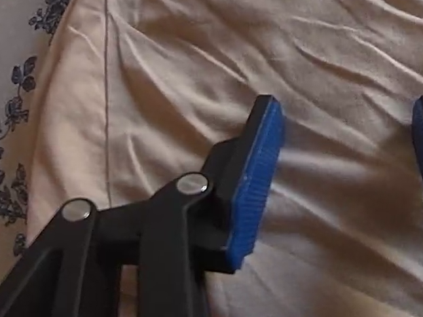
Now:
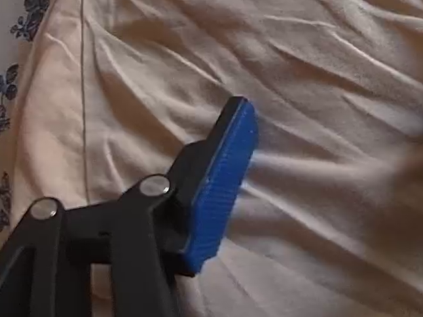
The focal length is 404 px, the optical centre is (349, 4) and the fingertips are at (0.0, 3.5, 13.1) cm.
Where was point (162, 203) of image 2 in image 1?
[199, 201]
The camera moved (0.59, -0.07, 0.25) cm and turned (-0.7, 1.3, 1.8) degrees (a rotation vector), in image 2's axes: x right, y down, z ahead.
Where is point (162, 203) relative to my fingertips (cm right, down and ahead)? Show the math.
Match in image 1: (199, 201)
Lens distortion: too large to triangulate
Estimated depth ~ 6.8 cm
Right of the camera ~ -3.8 cm
Down from the camera ~ 4.0 cm
Offset = (right, down, depth) - fingertips = (-3.8, 4.0, 6.8) - (0.0, 3.5, 13.1) = (-3.8, 0.5, -6.3) cm
Between the fingers? no
